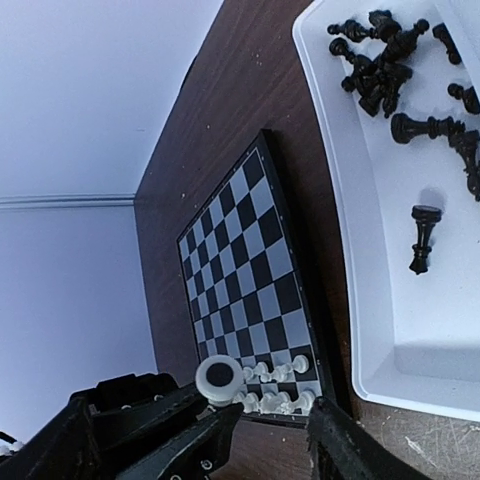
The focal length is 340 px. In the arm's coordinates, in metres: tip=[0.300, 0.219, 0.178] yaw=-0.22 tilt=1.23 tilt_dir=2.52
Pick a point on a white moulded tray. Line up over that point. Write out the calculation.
White moulded tray: at (431, 332)
Spot straight below the gripper: (462, 325)
Gap right in the picture ≈ -0.021 m
Gap up in the picture ≈ -0.009 m
Picture right, in the arm's axes = (cos(yaw), sin(yaw)) = (cos(-0.22), sin(-0.22)) = (0.976, -0.218)
Picture up, in the arm's axes = (-sin(yaw), cos(yaw)) = (0.218, 0.976)
Move = gap right × picture right + gap up × picture up = -0.021 × (0.976, -0.218) + (-0.009) × (0.218, 0.976) = (-0.022, -0.004) m
New position = tip + move = (0.300, 0.219) + (-0.022, -0.004) = (0.278, 0.215) m
Distance to move = √((-0.022)² + (-0.004)²) = 0.022 m
Already lined up (within 0.02 m)? 0.022 ≥ 0.02, so no
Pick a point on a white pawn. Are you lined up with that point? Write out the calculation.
White pawn: at (300, 362)
Spot straight below the gripper: (462, 325)
Gap right in the picture ≈ -0.129 m
Gap up in the picture ≈ -0.056 m
Picture right, in the arm's axes = (cos(yaw), sin(yaw)) = (cos(-0.22), sin(-0.22)) = (0.976, -0.218)
Picture up, in the arm's axes = (-sin(yaw), cos(yaw)) = (0.218, 0.976)
Move = gap right × picture right + gap up × picture up = -0.129 × (0.976, -0.218) + (-0.056) × (0.218, 0.976) = (-0.138, -0.027) m
New position = tip + move = (0.300, 0.219) + (-0.138, -0.027) = (0.162, 0.192) m
Distance to move = √((-0.138)² + (-0.027)²) = 0.141 m
Lined up (within 0.02 m)? 0.141 ≥ 0.02, so no
